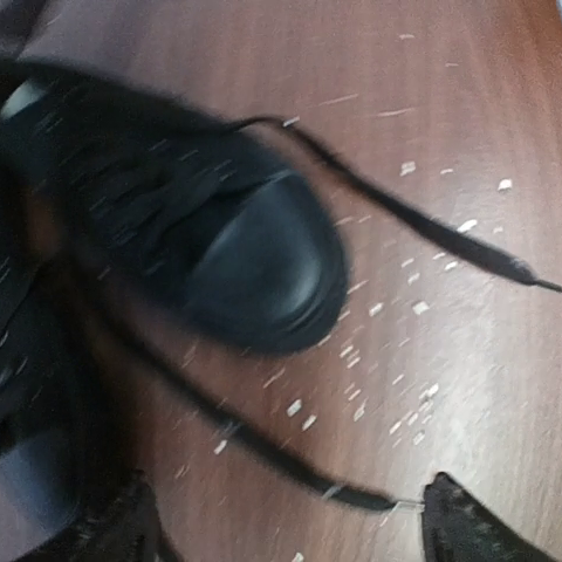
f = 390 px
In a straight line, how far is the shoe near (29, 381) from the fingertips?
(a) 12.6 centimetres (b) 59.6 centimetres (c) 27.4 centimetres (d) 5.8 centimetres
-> (a)
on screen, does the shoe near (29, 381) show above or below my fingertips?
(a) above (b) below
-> (a)
